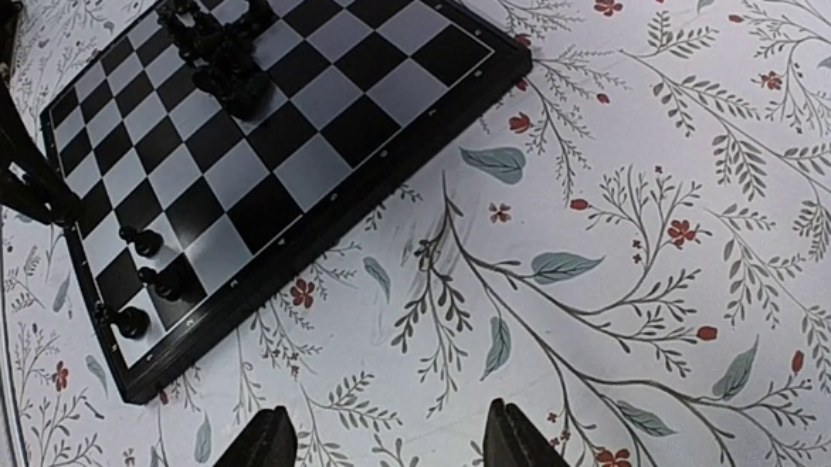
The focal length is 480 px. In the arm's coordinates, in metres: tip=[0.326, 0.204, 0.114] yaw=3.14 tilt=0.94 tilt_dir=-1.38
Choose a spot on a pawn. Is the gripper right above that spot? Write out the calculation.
Pawn: at (148, 242)
Where the gripper would land: (452, 417)
Offset right in the picture ≈ -0.154 m
Offset up in the picture ≈ 0.088 m
Picture right, in the arm's axes = (cos(yaw), sin(yaw)) = (cos(3.14), sin(3.14)) = (-1.000, 0.002)
Picture up, in the arm's axes = (-sin(yaw), cos(yaw)) = (-0.002, -1.000)
Move = offset right × picture right + offset up × picture up = -0.154 × (-1.000, 0.002) + 0.088 × (-0.002, -1.000) = (0.154, -0.088) m
Target = tip + move = (0.326, 0.204) + (0.154, -0.088) = (0.480, 0.116) m
Length of the move = √(0.154² + (-0.088)²) = 0.177 m
Lined up (within 0.02 m)? 0.177 ≥ 0.02, so no
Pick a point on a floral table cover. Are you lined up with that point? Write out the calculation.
Floral table cover: at (606, 263)
Where the gripper would land: (452, 417)
Offset right in the picture ≈ 0.074 m
Offset up in the picture ≈ 0.059 m
Picture right, in the arm's axes = (cos(yaw), sin(yaw)) = (cos(3.14), sin(3.14)) = (-1.000, 0.002)
Picture up, in the arm's axes = (-sin(yaw), cos(yaw)) = (-0.002, -1.000)
Move = offset right × picture right + offset up × picture up = 0.074 × (-1.000, 0.002) + 0.059 × (-0.002, -1.000) = (-0.074, -0.059) m
Target = tip + move = (0.326, 0.204) + (-0.074, -0.059) = (0.252, 0.145) m
Length of the move = √((-0.074)² + (-0.059)²) = 0.095 m
Lined up (within 0.02 m)? 0.095 ≥ 0.02, so no
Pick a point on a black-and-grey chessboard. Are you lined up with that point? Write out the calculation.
Black-and-grey chessboard: at (382, 67)
Where the gripper would land: (452, 417)
Offset right in the picture ≈ -0.021 m
Offset up in the picture ≈ 0.176 m
Picture right, in the arm's axes = (cos(yaw), sin(yaw)) = (cos(3.14), sin(3.14)) = (-1.000, 0.002)
Picture up, in the arm's axes = (-sin(yaw), cos(yaw)) = (-0.002, -1.000)
Move = offset right × picture right + offset up × picture up = -0.021 × (-1.000, 0.002) + 0.176 × (-0.002, -1.000) = (0.021, -0.176) m
Target = tip + move = (0.326, 0.204) + (0.021, -0.176) = (0.347, 0.028) m
Length of the move = √(0.021² + (-0.176)²) = 0.177 m
Lined up (within 0.02 m)? 0.177 ≥ 0.02, so no
